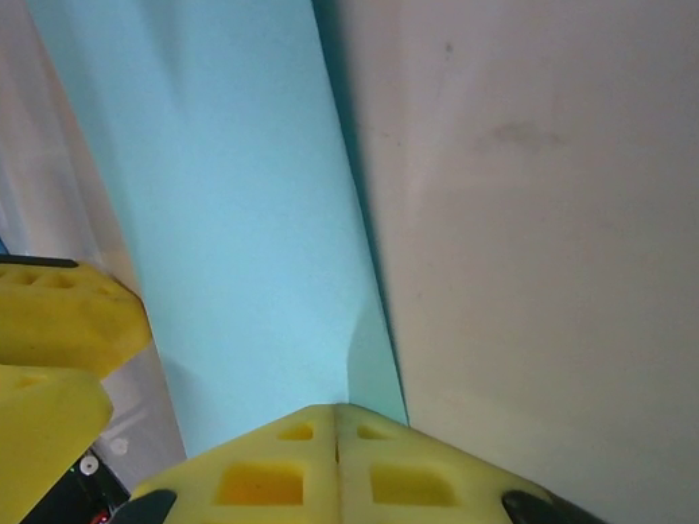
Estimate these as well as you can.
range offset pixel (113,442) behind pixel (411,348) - 250 mm
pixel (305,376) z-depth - 97 mm
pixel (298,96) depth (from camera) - 68 mm
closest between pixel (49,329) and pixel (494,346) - pixel (494,346)
